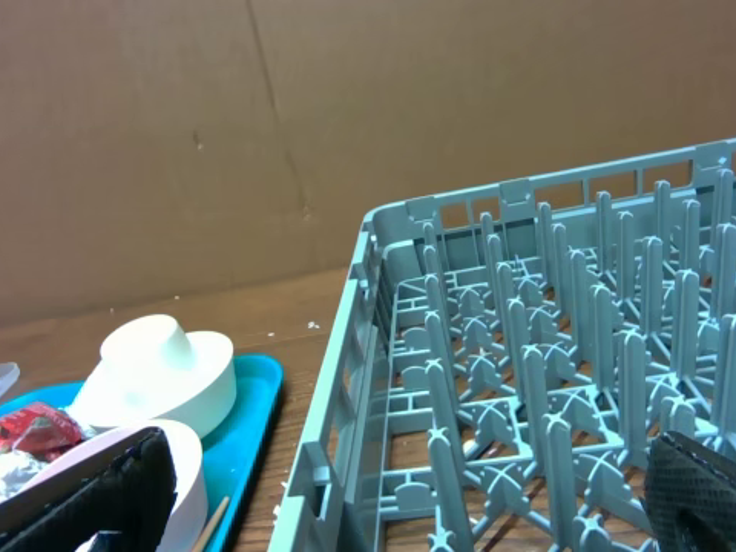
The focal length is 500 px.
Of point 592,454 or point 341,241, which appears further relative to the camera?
point 341,241

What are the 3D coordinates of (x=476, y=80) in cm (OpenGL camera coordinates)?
(11.9, 21.3, -53.3)

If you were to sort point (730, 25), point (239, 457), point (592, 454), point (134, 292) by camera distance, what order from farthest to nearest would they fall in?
point (134, 292), point (730, 25), point (239, 457), point (592, 454)

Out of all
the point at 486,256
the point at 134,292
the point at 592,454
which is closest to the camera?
the point at 592,454

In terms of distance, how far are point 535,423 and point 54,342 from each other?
62.5cm

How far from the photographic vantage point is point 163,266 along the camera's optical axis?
68.0 cm

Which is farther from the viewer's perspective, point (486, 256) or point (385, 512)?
point (486, 256)

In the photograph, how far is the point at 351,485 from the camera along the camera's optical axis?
0.812 feet

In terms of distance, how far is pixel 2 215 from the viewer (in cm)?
66.9

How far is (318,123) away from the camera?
0.572 meters

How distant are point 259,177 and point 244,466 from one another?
0.362 meters

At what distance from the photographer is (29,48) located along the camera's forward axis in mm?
567

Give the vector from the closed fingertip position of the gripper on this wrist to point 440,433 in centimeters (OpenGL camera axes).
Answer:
(2.6, -3.7, -13.0)

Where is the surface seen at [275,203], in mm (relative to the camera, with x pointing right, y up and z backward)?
(-112, 89, -622)

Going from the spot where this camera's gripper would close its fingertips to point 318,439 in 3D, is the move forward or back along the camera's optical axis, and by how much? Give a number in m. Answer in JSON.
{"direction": "forward", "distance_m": 0.128}

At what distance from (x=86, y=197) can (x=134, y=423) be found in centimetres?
39.4

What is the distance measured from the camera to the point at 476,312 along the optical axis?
1.465 ft

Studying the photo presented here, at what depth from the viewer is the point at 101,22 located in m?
0.546

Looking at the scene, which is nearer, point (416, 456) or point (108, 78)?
point (416, 456)

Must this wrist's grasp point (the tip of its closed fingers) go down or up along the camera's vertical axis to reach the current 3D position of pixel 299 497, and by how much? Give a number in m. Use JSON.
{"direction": "down", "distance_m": 0.052}

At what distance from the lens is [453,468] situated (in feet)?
0.739

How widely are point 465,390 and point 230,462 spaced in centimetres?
17.9

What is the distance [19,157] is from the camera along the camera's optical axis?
0.629 metres

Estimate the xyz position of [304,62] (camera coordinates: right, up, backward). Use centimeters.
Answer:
(-6.8, 23.1, -54.3)

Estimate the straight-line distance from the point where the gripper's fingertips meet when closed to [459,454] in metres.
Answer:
0.202

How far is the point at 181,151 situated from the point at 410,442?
1.454 ft

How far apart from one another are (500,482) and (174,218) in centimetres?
53.2
